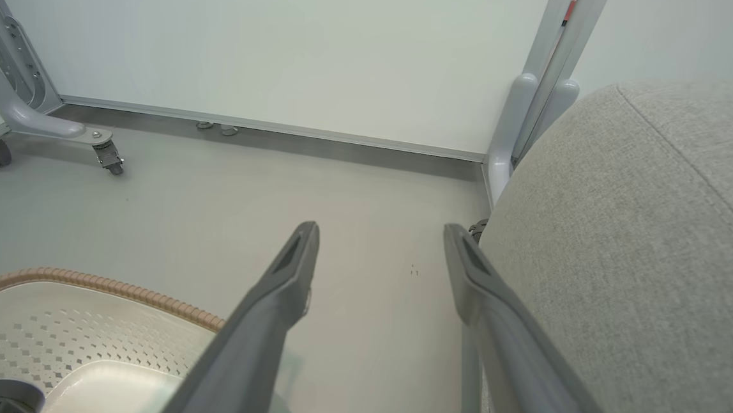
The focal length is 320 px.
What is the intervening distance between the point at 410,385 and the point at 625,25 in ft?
1.890

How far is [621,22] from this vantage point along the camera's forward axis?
1.405 feet

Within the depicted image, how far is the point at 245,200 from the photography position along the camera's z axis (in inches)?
22.70

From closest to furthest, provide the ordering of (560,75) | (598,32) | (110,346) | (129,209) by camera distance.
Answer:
(110,346)
(598,32)
(560,75)
(129,209)

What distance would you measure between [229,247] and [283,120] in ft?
0.896

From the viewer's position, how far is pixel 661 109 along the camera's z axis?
193mm

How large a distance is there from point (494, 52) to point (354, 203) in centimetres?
34.2

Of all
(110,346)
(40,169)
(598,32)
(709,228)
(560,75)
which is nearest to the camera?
(709,228)

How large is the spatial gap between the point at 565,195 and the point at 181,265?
1.629ft

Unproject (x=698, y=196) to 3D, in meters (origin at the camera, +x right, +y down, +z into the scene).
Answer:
(0.157, -0.005, 0.140)

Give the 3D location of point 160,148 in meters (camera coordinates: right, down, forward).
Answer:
(-0.452, -0.128, 0.680)

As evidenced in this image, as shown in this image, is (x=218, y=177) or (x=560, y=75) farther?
(x=218, y=177)

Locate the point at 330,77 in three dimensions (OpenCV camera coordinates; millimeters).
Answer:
(-64, -229, 552)

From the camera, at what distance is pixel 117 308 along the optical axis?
0.281 meters

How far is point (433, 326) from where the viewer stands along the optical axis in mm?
420

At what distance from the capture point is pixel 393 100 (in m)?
0.562

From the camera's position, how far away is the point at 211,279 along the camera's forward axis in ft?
1.487

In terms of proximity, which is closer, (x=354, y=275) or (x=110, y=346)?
(x=110, y=346)

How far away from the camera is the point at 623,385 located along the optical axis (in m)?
0.126

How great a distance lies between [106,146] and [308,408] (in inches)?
22.89

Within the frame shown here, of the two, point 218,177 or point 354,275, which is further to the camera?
point 218,177

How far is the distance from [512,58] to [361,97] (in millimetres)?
256

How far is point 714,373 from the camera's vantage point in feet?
0.329
